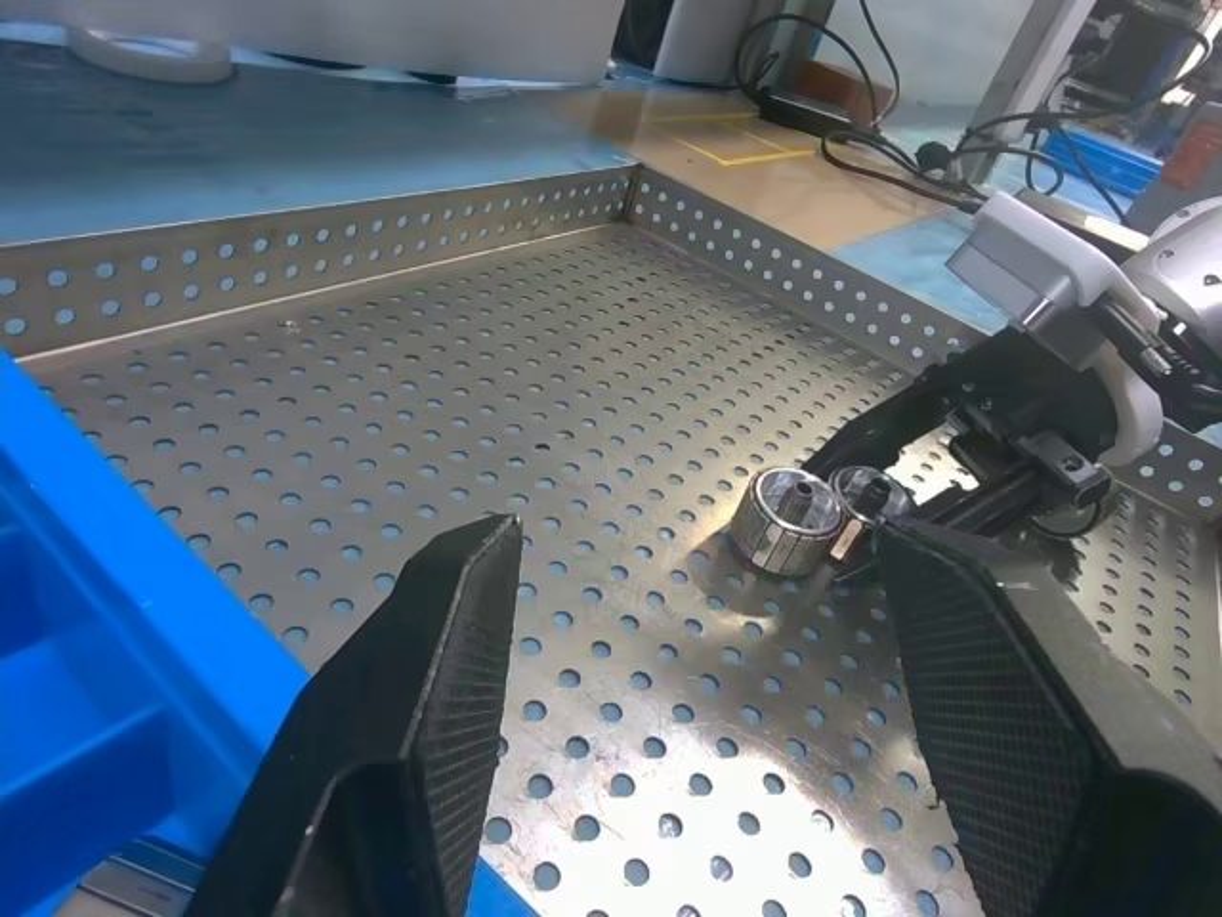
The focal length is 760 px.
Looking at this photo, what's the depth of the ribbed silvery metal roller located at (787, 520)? ~269 mm
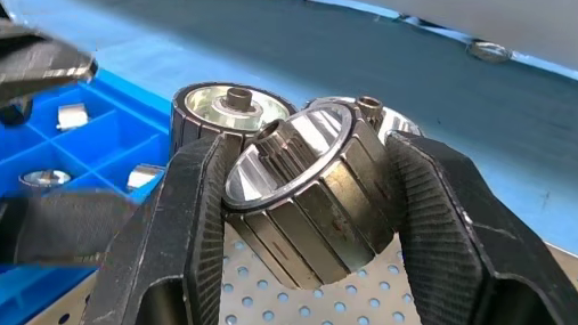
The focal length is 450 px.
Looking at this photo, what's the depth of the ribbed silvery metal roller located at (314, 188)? ~83 mm
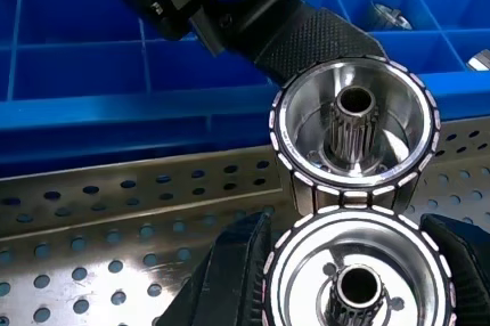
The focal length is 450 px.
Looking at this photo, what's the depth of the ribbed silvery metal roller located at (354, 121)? ~91 mm
